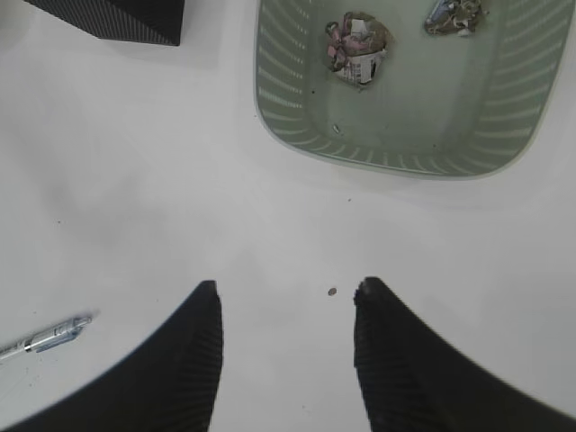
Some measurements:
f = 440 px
Q: How far should I advance the hand so its fingertips are level with the grey pen near 67,330?
A: 32.6 centimetres B: 19.5 centimetres
A: B
Q: Along the direction of approach, how far does the pale green basket near 531,29 lie ahead of the tips?
A: 16.8 centimetres B: 10.5 centimetres
A: A
Q: Lateral offset, tool tip to the grey pen near 67,330?
A: right by 17.7 centimetres B: left by 17.7 centimetres
A: B
Q: Distance and direction, both horizontal and vertical, from the gripper's aim to the pale green basket near 531,29?
A: left by 14.4 centimetres and up by 5.7 centimetres B: left by 14.4 centimetres and down by 5.7 centimetres C: right by 14.4 centimetres and up by 5.7 centimetres D: right by 14.4 centimetres and down by 5.7 centimetres
A: C
